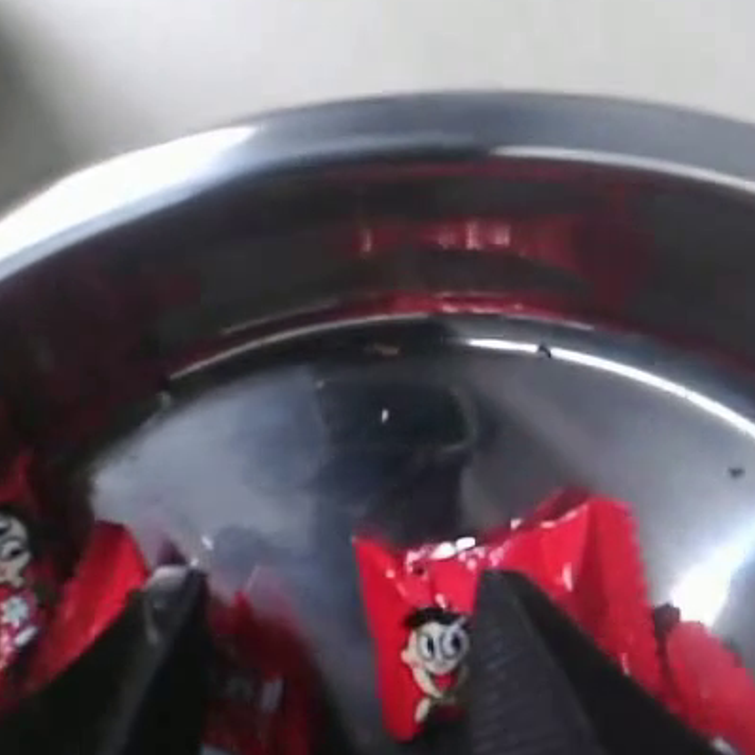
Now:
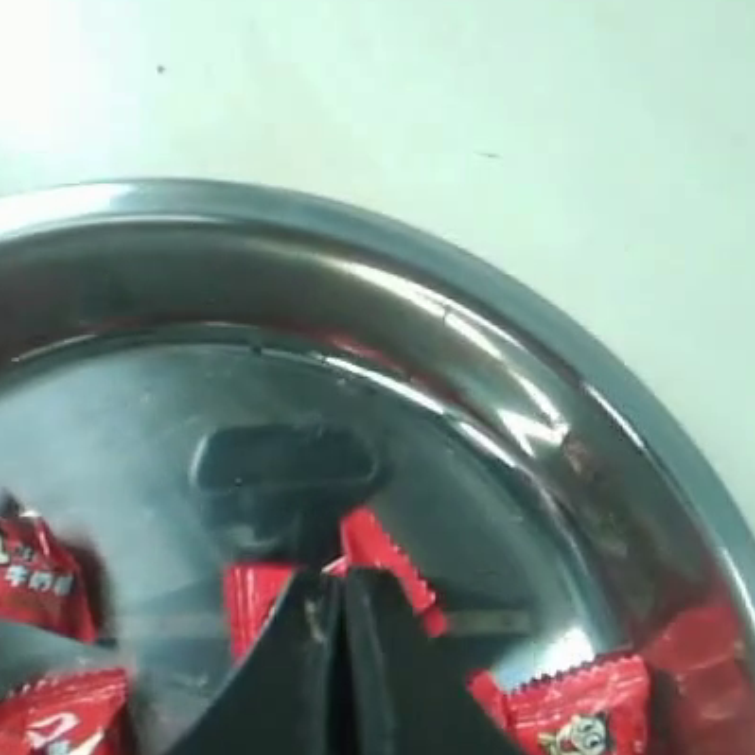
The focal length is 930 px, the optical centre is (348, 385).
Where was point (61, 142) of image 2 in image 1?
[257, 45]
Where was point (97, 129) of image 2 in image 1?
[308, 24]
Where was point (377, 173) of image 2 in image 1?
[721, 80]
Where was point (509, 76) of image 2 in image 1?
out of view
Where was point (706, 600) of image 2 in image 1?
out of view
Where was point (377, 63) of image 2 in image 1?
out of view
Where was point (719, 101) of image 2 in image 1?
out of view
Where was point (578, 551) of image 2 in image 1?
out of view
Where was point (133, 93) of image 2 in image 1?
out of view
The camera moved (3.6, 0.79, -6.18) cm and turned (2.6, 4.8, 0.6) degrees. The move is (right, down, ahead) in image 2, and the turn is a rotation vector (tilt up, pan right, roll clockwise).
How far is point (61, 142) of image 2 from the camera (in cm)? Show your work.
In image 1: (257, 45)
Lens distortion: small
With the camera's turn undone = (257, 45) rotated by (-2.6, -4.8, -0.6) degrees = (176, 90)
Disparity in x = 176 − 61 = 115 px
Pixels from centre = 176 − 348 = -172 px
Depth = (focal length × move right − pixels from centre × move ahead) ÷ disparity = (930 × 3.6 − (-172) × (-6.18)) ÷ 115 = (3348 − 1062.96) ÷ 115 = 2285.04 ÷ 115 = 19.9 cm
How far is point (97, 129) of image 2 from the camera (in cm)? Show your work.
In image 1: (308, 24)
Lens distortion: small
With the camera's turn undone = (308, 24) rotated by (-2.6, -4.8, -0.6) degrees = (227, 70)
Disparity in x = 227 − 97 = 130 px
Pixels from centre = 227 − 348 = -121 px
Depth = (focal length × move right − pixels from centre × move ahead) ÷ disparity = (930 × 3.6 − (-121) × (-6.18)) ÷ 130 = (3348 − 747.78) ÷ 130 = 2600.22 ÷ 130 = 20.0 cm
